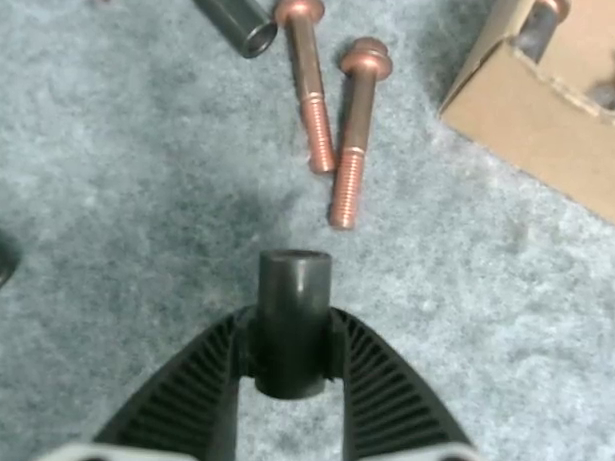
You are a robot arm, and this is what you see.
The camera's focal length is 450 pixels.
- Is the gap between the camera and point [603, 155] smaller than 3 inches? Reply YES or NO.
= NO
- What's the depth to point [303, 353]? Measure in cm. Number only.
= 10.8
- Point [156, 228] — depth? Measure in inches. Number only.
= 6.0
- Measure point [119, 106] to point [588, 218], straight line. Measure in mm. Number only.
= 185
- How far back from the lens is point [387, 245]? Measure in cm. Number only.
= 16.3
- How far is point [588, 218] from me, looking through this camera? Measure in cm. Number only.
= 18.0
